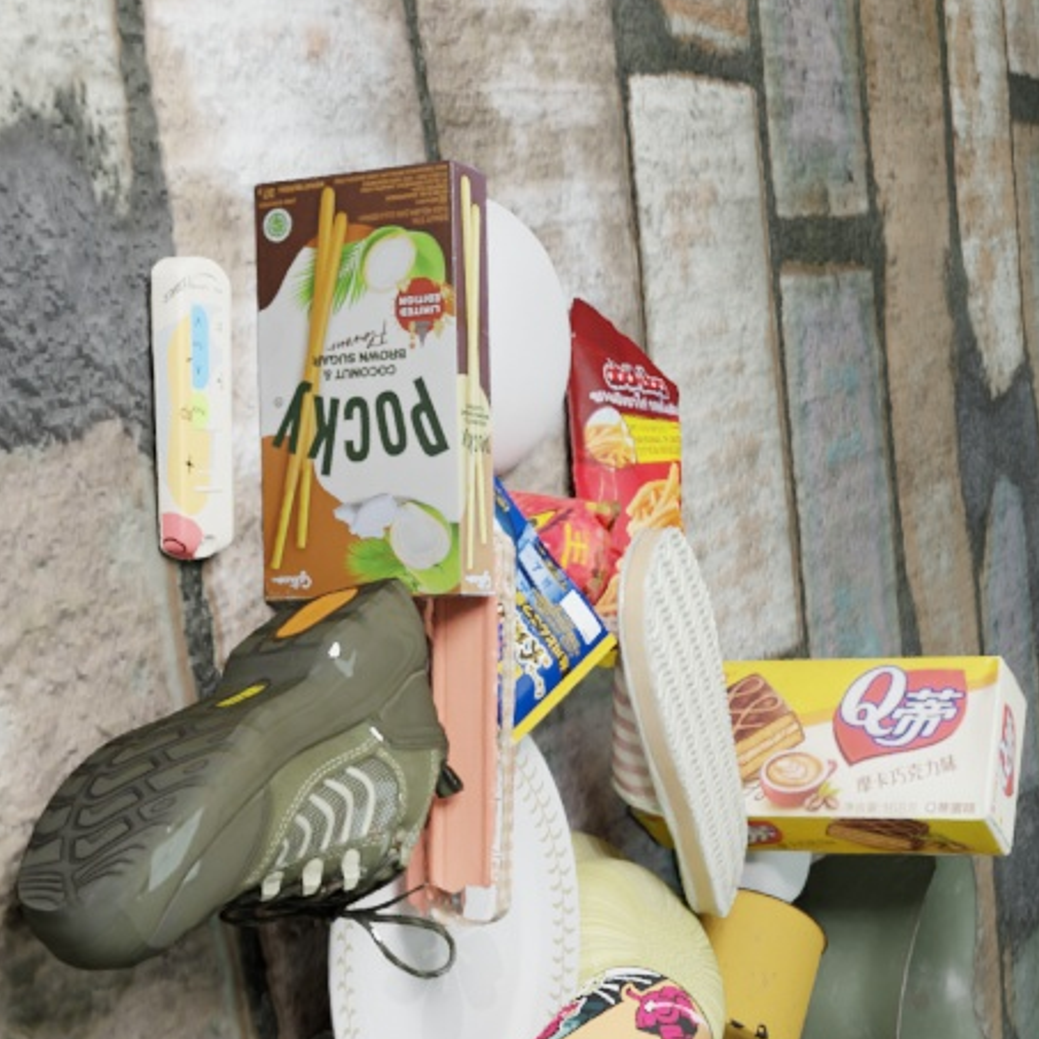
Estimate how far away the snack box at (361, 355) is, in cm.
93.7
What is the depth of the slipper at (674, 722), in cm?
118.1
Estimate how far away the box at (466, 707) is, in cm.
96.9
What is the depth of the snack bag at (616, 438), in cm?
126.5
